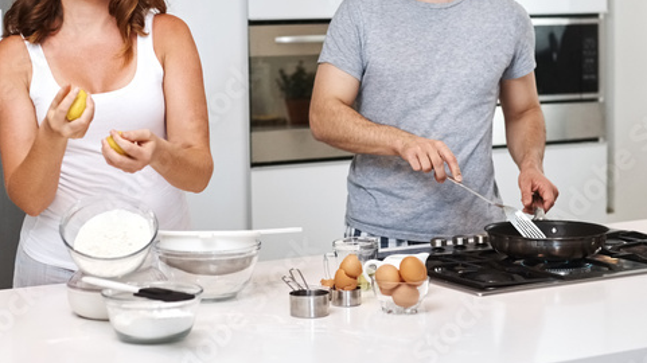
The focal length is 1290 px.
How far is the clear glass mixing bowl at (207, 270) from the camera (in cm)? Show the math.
Edges: (155, 249), (259, 249)
Physical span: about 16.8 cm
Apparent span = 259 - 155 = 104 px
Distance from the camera = focal length * physical span / apparent span = 1290 * 16.8 / 104 = 208.4 cm
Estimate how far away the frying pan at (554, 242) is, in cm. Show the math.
Edges: (488, 240), (604, 240)
Physical span: about 21.4 cm
Apparent span = 604 - 488 = 116 px
Distance from the camera = focal length * physical span / apparent span = 1290 * 21.4 / 116 = 238.0 cm
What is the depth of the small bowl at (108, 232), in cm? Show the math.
Edges: (59, 230), (157, 230)
Physical span: about 15.1 cm
Apparent span = 157 - 59 = 98 px
Distance from the camera = focal length * physical span / apparent span = 1290 * 15.1 / 98 = 198.8 cm
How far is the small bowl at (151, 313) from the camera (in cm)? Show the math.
Edges: (109, 321), (199, 304)
Physical span: about 13.1 cm
Apparent span = sqrt((199 - 109)^2 + (321 - 304)^2) = 92 px
Distance from the camera = focal length * physical span / apparent span = 1290 * 13.1 / 92 = 183.7 cm
